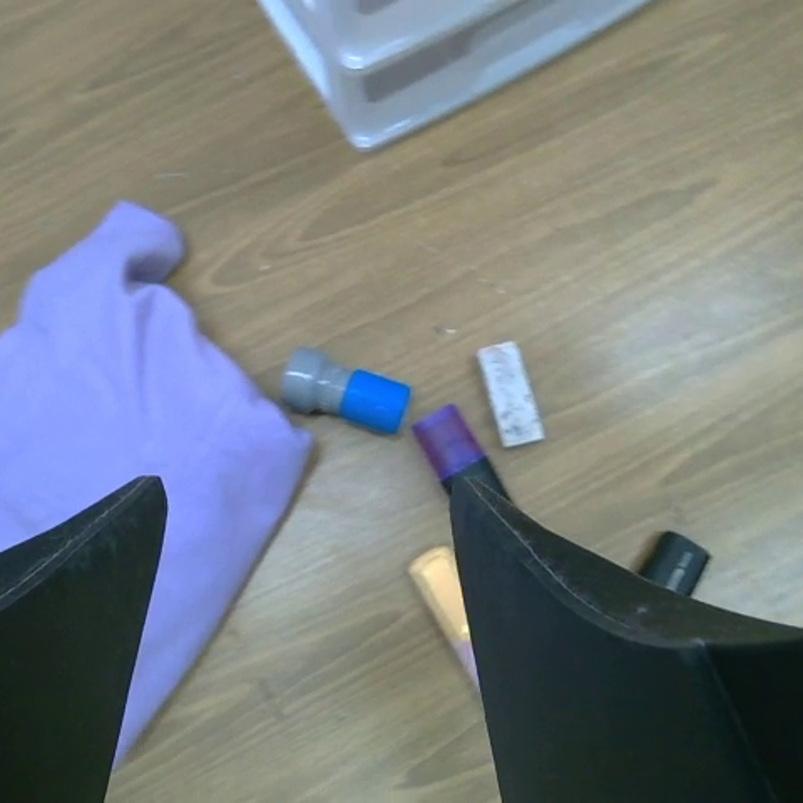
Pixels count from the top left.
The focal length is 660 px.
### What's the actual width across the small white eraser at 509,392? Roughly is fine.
2 cm

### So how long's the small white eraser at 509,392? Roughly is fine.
5 cm

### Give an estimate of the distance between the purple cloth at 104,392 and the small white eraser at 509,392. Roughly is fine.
21 cm

